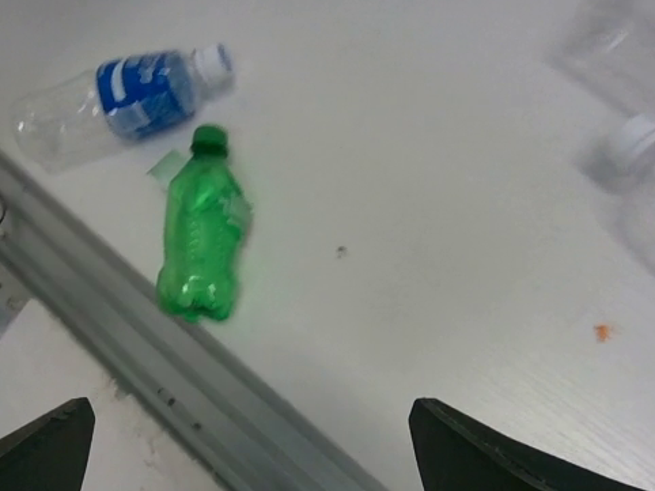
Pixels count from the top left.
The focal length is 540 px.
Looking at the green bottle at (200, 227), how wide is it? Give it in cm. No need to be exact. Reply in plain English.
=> A grasp on the green bottle at (200, 227) requires a jaw opening of about 7 centimetres.
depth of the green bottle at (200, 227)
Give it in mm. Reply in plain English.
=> The range from the camera to the green bottle at (200, 227) is 402 millimetres.
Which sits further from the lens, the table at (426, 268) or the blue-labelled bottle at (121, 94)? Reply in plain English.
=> Depth comparison of the blue-labelled bottle at (121, 94) and the table at (426, 268): the farther is the blue-labelled bottle.
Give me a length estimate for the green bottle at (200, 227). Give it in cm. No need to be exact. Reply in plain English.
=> The true length of the green bottle at (200, 227), not its pixel size, is 16 centimetres.
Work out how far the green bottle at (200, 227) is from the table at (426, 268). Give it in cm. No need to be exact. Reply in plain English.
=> The green bottle at (200, 227) and the table at (426, 268) sit about 17 centimetres from each other.
